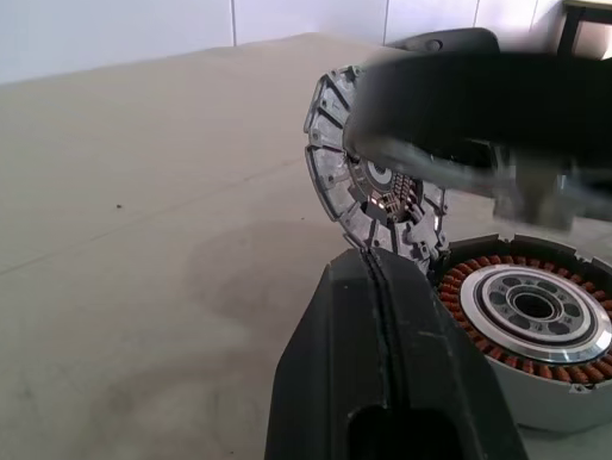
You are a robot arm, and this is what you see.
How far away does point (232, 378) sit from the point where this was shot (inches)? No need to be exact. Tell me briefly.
The z-distance from the camera to point (232, 378) is 7 inches.
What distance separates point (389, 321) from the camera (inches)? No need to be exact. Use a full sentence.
Relative to the camera, point (389, 321) sits at a depth of 3 inches.
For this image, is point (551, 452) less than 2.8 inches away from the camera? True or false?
false
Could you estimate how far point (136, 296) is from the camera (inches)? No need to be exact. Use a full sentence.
The distance between the camera and point (136, 296) comes out to 9 inches.
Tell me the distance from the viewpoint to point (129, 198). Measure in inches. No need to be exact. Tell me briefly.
The camera is separated from point (129, 198) by 12 inches.
